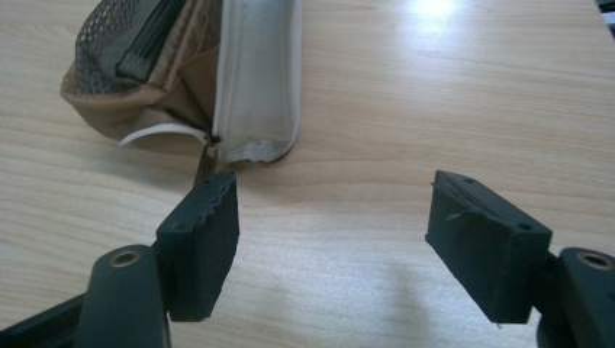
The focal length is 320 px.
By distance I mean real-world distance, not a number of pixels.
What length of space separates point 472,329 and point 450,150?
3.33 inches

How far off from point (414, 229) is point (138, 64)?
0.141m

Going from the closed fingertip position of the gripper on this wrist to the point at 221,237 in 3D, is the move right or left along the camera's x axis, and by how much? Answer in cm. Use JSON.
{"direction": "left", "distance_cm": 3.1}

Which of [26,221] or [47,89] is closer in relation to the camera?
[26,221]

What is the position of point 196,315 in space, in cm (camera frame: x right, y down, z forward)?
(-2.5, 3.2, 7.1)

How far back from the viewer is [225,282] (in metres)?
0.134

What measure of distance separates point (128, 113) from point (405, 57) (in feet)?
0.545

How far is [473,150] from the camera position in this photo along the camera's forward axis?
16.1cm

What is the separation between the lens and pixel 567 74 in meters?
0.185

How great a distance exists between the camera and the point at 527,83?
18.4cm

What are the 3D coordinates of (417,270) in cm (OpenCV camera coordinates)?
(4.6, 4.0, 13.0)

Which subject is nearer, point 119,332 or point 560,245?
point 119,332

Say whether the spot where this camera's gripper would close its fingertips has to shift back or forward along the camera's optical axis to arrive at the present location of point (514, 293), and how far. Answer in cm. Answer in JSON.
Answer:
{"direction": "back", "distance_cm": 4.4}

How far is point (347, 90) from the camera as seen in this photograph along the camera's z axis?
193mm

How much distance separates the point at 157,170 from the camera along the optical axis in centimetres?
17.0

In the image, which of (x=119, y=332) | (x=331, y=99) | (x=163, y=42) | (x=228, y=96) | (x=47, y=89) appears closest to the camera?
(x=119, y=332)

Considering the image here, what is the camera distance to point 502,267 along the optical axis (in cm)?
6.8

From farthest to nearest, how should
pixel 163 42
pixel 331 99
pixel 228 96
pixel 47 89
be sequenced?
pixel 47 89 > pixel 331 99 > pixel 163 42 > pixel 228 96

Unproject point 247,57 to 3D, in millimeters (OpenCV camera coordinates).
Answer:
(-21, -41, 112)

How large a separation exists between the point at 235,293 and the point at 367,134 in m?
0.103

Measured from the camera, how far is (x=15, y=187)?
173mm

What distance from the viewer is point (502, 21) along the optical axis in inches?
8.66

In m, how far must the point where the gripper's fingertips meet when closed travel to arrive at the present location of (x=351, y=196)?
0.041

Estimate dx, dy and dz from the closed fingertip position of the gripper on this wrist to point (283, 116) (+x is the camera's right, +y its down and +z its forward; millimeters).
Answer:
(-19, -32, 29)

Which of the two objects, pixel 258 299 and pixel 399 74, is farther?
pixel 399 74

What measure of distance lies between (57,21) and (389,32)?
28.8 cm

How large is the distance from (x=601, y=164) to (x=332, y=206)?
130mm
